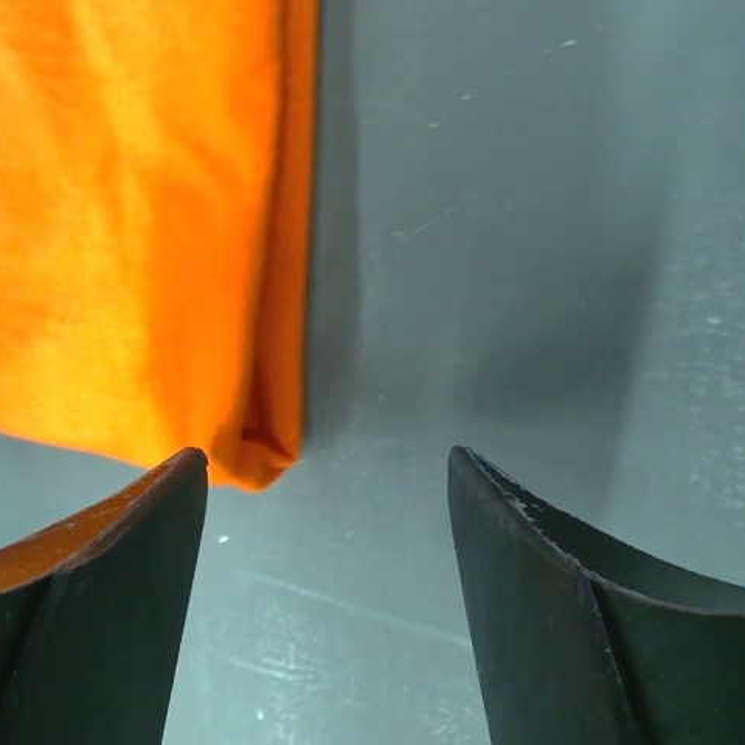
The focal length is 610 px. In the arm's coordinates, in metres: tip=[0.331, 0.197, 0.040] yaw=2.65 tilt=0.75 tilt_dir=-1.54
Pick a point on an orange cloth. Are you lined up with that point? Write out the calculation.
Orange cloth: at (78, 174)
Going straight down, the gripper lands at: (364, 429)
Error right in the picture ≈ -0.066 m
Error up in the picture ≈ 0.068 m
Picture right, in the arm's axes = (cos(yaw), sin(yaw)) = (cos(2.65), sin(2.65)) = (-0.882, 0.472)
Picture up, in the arm's axes = (-sin(yaw), cos(yaw)) = (-0.472, -0.882)
Move = error right × picture right + error up × picture up = -0.066 × (-0.882, 0.472) + 0.068 × (-0.472, -0.882) = (0.026, -0.091) m
Goal = tip + move = (0.331, 0.197) + (0.026, -0.091) = (0.357, 0.106) m
Length of the move = √(0.026² + (-0.091)²) = 0.095 m
Lined up (within 0.02 m)? 0.095 ≥ 0.02, so no
